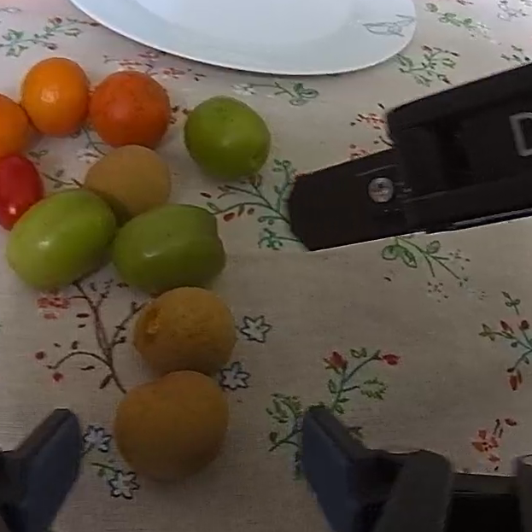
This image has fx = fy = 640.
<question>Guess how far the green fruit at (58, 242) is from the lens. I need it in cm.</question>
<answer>19.0 centimeters.</answer>
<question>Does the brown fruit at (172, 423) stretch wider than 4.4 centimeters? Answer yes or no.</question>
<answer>No.</answer>
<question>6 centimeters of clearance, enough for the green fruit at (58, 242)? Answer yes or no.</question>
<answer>Yes.</answer>
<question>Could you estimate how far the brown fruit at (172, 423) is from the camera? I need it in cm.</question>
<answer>15.6 centimeters.</answer>
